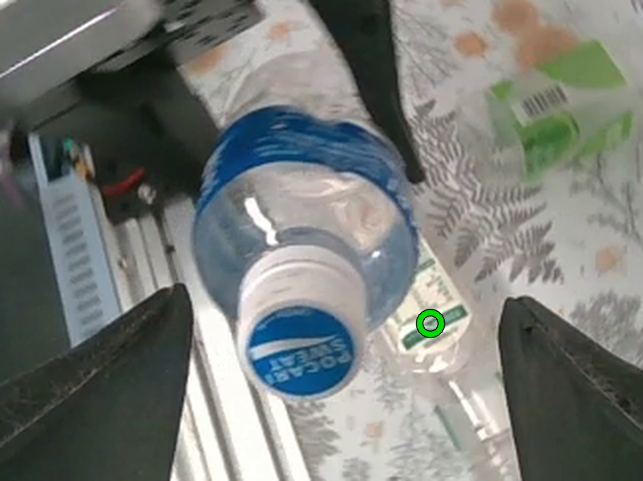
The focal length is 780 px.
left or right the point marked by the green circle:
Right.
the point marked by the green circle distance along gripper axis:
6 inches.
